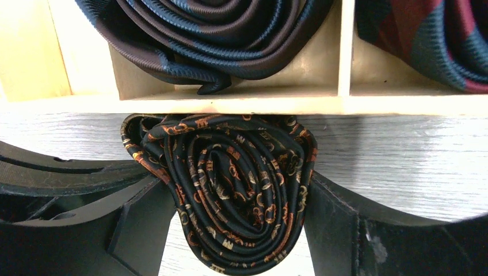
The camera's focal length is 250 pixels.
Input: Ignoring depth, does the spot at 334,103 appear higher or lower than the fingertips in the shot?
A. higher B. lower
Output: A. higher
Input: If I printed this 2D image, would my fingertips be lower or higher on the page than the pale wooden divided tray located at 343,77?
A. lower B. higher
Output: A. lower
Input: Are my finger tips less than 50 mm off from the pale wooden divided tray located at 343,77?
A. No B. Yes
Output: A. No
